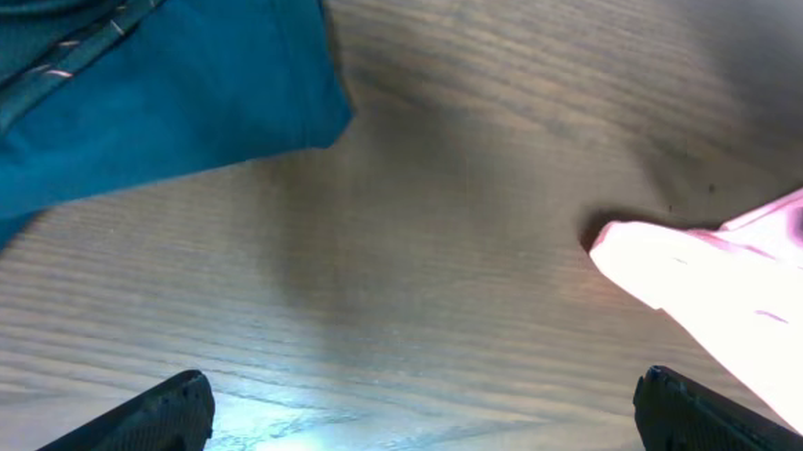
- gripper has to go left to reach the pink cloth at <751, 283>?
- no
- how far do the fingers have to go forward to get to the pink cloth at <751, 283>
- 18.6 cm
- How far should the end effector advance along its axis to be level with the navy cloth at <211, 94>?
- 13.6 cm
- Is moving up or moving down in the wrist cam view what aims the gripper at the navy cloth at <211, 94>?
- up
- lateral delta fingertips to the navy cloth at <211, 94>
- left: 9.6 cm
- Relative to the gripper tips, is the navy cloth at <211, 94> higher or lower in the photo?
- higher
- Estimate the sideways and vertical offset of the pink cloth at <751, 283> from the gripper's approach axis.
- right: 22.1 cm / down: 9.1 cm
